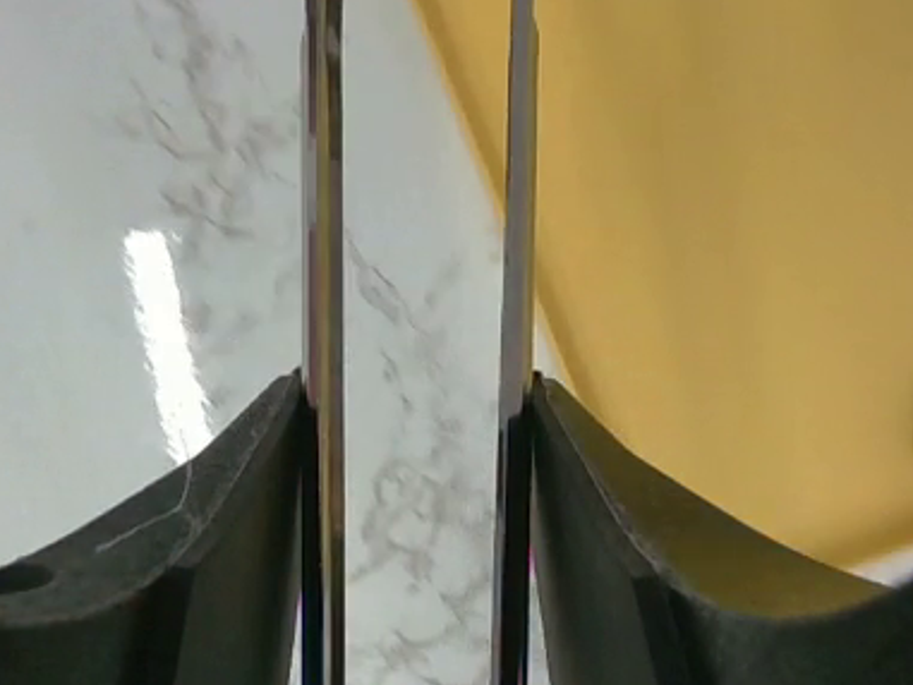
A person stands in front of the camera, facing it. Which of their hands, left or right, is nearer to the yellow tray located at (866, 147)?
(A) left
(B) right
(A)

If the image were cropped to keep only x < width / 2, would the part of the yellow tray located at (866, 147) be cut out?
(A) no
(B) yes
(B)

